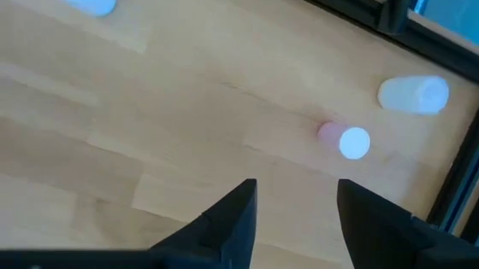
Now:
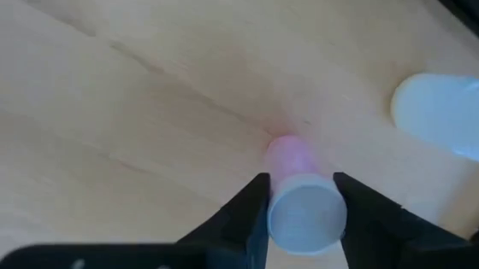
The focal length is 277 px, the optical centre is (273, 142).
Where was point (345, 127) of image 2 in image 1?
[355, 113]
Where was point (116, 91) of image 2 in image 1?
[244, 112]
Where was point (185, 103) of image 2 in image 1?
[275, 113]
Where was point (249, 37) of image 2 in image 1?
[300, 76]
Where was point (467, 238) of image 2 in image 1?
[448, 171]
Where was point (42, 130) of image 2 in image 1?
[214, 135]
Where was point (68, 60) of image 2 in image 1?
[224, 101]
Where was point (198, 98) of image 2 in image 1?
[280, 109]
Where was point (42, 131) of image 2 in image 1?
[214, 136]
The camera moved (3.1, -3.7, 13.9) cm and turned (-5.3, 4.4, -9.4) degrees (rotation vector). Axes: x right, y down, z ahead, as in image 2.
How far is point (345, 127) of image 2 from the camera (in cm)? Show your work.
Same point in image 1: (355, 113)
Lens distortion: small
Corrected for the turn = (355, 113) rotated by (5.3, -4.4, 9.4) degrees = (339, 100)
Disparity in y = 100 - 127 = -27 px
Pixels from centre = 100 - 142 = -42 px
Depth = (focal length * move down - pixels from centre * move ahead) / disparity = (277 * (-3.7) - (-42) * 13.9) / (-27) = (-1024.9 - (-583.8)) / (-27) = -441.1 / (-27) = 16.3 cm
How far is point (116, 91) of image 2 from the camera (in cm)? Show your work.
Same point in image 1: (244, 112)
Lens distortion: small
Corrected for the turn = (244, 112) rotated by (5.3, -4.4, 9.4) degrees = (229, 79)
Disparity in x = 229 - 116 = 113 px
Pixels from centre = 229 - 273 = -44 px
Depth = (focal length * move right - pixels from centre * move ahead) / disparity = (277 * 3.1 - (-44) * 13.9) / 113 = (858.7 - (-611.6)) / 113 = 1470.3 / 113 = 13.0 cm
